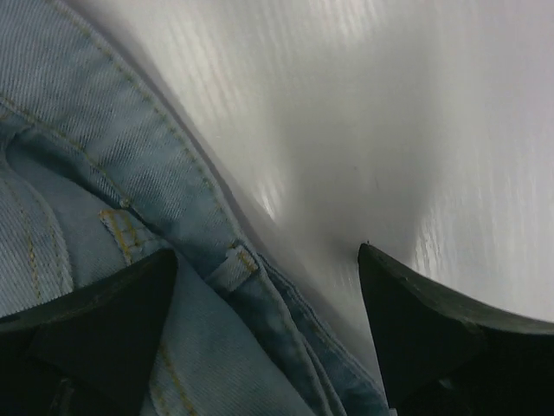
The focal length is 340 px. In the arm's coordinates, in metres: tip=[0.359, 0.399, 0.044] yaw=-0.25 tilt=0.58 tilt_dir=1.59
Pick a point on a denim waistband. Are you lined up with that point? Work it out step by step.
Denim waistband: pixel (156, 191)
Spot straight below the gripper: (267, 253)
Offset right in the image: about -0.044 m
Offset up in the image: about 0.029 m
Image right, in the arm's axes = (cos(yaw), sin(yaw)) = (cos(-0.25), sin(-0.25)) = (0.969, -0.247)
Image up, in the arm's axes = (-sin(yaw), cos(yaw)) = (0.247, 0.969)
Move = offset right * image right + offset up * image up = -0.044 * (0.969, -0.247) + 0.029 * (0.247, 0.969) = (-0.035, 0.039) m
Goal = tip + move = (0.359, 0.399) + (-0.035, 0.039) = (0.324, 0.438) m
Length of the move = sqrt((-0.035)^2 + 0.039^2) = 0.052 m
Lined up (within 0.02 m)? 0.052 >= 0.02, so no
